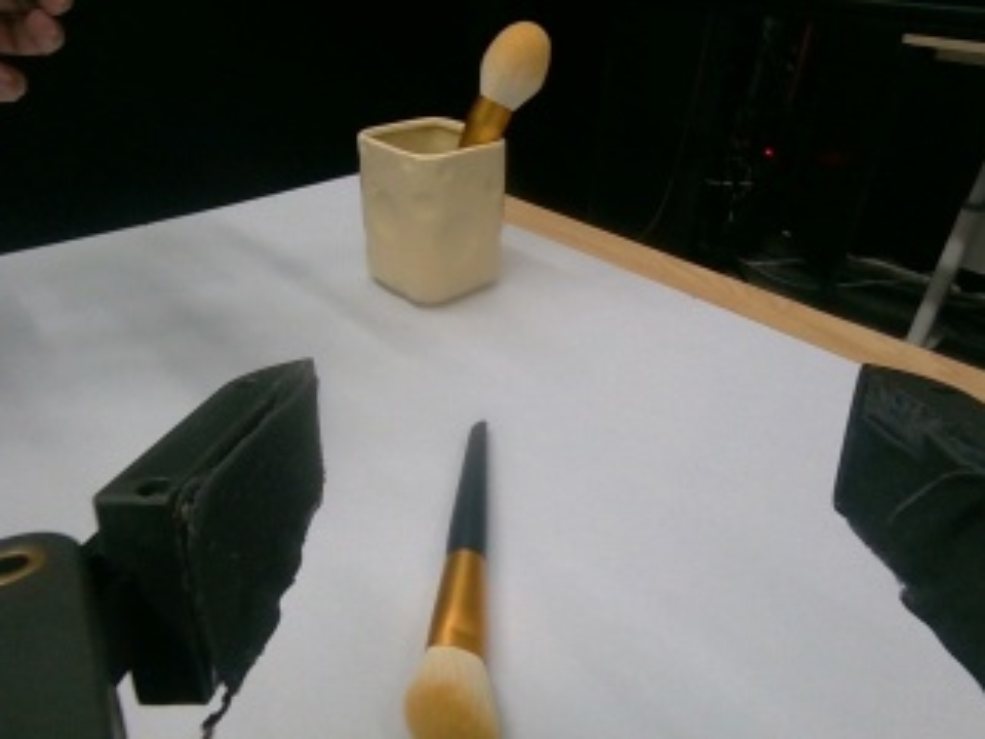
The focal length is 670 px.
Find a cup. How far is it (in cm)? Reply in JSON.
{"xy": [432, 210], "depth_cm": 43.1}
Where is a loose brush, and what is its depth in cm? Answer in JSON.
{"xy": [463, 568], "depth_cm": 26.7}
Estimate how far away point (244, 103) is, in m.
1.073
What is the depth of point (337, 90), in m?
1.170
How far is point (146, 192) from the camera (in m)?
1.027
